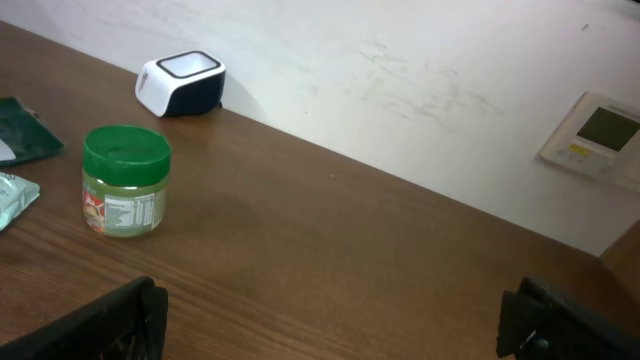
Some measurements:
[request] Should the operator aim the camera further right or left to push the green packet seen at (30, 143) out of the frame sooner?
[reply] Right
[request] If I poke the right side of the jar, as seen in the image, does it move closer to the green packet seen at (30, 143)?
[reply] Yes
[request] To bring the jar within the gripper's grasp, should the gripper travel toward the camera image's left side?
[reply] Yes
